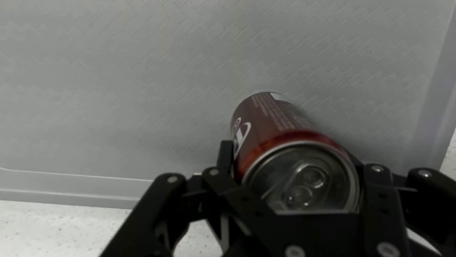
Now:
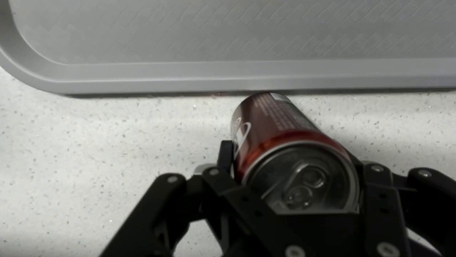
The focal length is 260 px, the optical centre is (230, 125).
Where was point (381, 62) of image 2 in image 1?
hidden
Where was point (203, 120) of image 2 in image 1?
hidden
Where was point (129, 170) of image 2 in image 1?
out of view
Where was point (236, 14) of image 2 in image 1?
[166, 145]
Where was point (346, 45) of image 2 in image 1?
hidden
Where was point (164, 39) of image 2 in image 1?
[101, 158]
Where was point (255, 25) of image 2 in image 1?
[183, 154]
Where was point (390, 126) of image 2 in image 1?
hidden
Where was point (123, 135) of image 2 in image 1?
[59, 229]
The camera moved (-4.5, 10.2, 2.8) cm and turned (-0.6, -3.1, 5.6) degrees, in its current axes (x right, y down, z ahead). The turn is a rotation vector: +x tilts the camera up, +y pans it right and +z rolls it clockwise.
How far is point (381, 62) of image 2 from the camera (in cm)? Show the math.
In image 1: hidden, so can't triangulate
Estimated depth ≈ 20.4 cm
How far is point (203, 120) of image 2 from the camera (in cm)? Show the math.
In image 1: hidden, so can't triangulate
Estimated depth ≈ 22.5 cm
